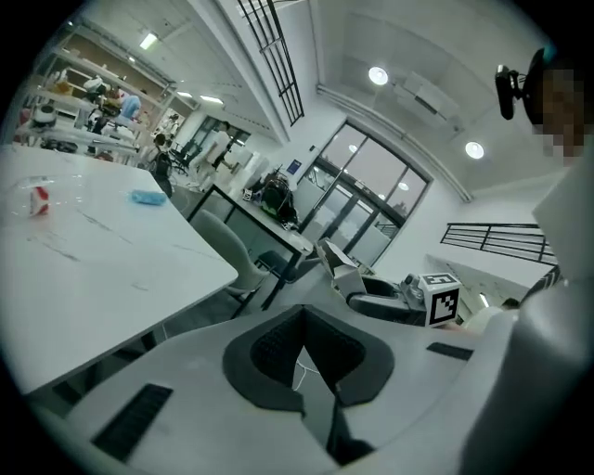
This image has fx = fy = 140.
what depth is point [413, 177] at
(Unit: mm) 3720
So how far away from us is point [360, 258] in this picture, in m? 4.232
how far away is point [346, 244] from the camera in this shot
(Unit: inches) 168.2
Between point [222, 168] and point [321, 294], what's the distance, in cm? 456.3
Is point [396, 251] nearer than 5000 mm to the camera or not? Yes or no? yes
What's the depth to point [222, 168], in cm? 389.4
